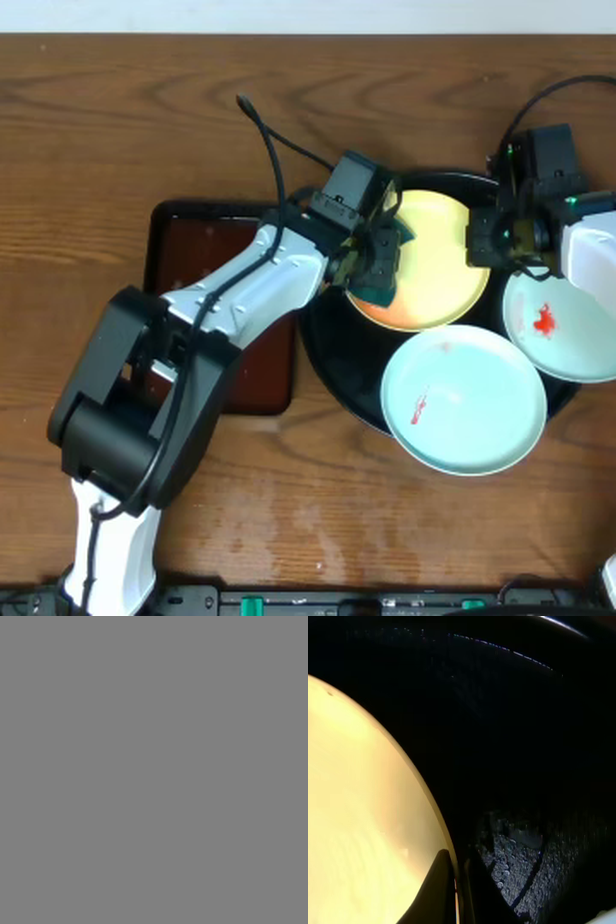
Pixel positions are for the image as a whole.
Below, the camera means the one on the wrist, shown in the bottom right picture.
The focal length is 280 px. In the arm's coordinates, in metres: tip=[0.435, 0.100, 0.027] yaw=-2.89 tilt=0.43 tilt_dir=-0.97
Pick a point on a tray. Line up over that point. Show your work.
Tray: pixel (590, 744)
Spot straight below the gripper: (461, 845)
Error right in the picture ≈ 0.054 m
Error up in the picture ≈ 0.045 m
Picture right, in the arm's axes = (cos(yaw), sin(yaw)) = (cos(-2.89), sin(-2.89)) = (-0.969, -0.249)
Picture up, in the arm's axes = (-sin(yaw), cos(yaw)) = (0.249, -0.969)
Move = error right × picture right + error up × picture up = 0.054 × (-0.969, -0.249) + 0.045 × (0.249, -0.969) = (-0.041, -0.057) m
New position = tip + move = (0.435, 0.100) + (-0.041, -0.057) = (0.394, 0.043) m
Distance to move = √((-0.041)² + (-0.057)²) = 0.070 m
Lined up to begin with (within 0.02 m)? 0.070 ≥ 0.02, so no
